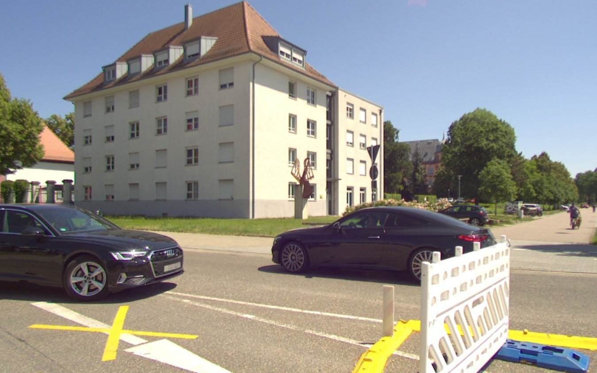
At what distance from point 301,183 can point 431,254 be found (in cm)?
2867

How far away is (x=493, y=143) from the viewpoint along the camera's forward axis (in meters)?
76.4

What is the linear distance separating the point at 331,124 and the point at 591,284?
3504 cm

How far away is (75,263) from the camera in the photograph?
258 inches

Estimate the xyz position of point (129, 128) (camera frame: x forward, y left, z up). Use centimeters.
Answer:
(3973, 1519, 506)

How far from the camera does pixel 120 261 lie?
6265 mm

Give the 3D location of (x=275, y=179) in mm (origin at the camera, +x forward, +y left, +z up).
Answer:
(33601, 1745, 542)

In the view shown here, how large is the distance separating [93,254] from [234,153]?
26.1 metres

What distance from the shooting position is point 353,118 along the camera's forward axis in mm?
44918

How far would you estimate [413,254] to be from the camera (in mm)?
7970

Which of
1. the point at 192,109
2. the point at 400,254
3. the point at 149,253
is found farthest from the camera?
the point at 192,109

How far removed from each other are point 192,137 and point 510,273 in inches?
1212

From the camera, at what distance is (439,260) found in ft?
25.5

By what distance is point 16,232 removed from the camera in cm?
695

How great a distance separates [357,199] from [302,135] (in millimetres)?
11065

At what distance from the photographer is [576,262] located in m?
6.83

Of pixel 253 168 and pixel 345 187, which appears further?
pixel 345 187

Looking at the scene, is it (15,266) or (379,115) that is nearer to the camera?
(15,266)

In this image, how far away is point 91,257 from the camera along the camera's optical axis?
6.46 m

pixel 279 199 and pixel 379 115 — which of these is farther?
pixel 379 115

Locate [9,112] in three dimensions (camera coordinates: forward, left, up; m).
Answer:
(28.23, 18.42, 4.58)

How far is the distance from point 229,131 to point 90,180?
731 inches

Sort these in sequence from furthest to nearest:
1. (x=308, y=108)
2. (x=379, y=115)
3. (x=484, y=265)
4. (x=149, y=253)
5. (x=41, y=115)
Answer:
1. (x=379, y=115)
2. (x=308, y=108)
3. (x=41, y=115)
4. (x=484, y=265)
5. (x=149, y=253)
